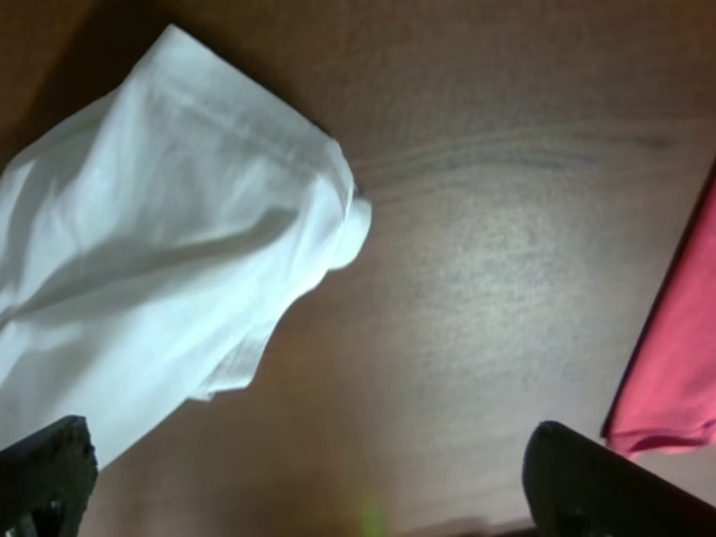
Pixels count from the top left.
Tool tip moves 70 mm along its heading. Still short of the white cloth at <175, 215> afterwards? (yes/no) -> Yes
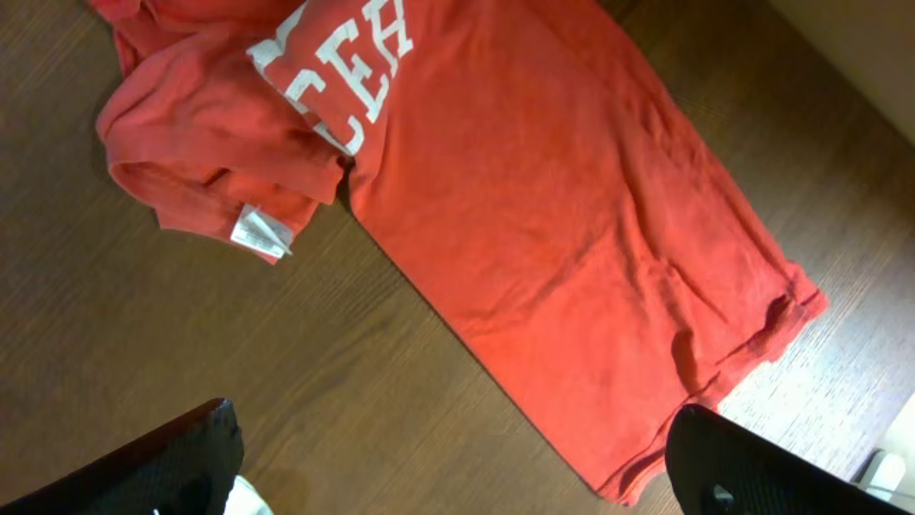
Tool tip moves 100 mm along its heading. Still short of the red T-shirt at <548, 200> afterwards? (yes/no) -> Yes
